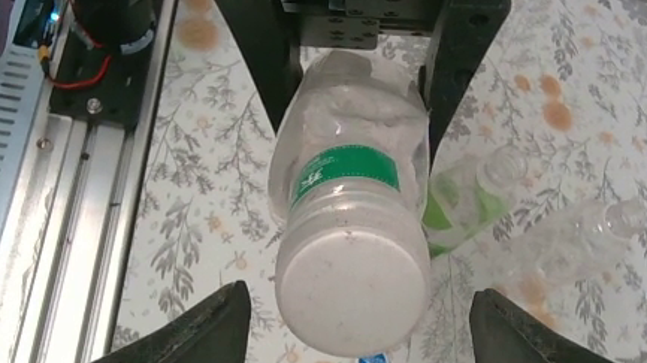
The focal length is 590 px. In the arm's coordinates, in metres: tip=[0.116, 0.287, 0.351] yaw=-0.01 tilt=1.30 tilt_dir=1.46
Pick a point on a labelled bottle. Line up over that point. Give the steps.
Labelled bottle: at (347, 190)
Going straight down, the gripper lands at: (357, 300)
Gap right in the image ≈ -0.004 m
Gap up in the image ≈ 0.029 m
Image right, in the arm's axes = (cos(yaw), sin(yaw)) = (cos(-0.01), sin(-0.01)) = (1.000, -0.010)
Image up, in the arm's axes = (-sin(yaw), cos(yaw)) = (0.010, 1.000)
Move = gap right × image right + gap up × image up = -0.004 × (1.000, -0.010) + 0.029 × (0.010, 1.000) = (-0.004, 0.029) m
New position = tip + move = (0.116, 0.287) + (-0.004, 0.029) = (0.112, 0.316) m
Distance to move = √((-0.004)² + 0.029²) = 0.029 m
Lined up before the move (within 0.02 m)? 0.029 ≥ 0.02, so no
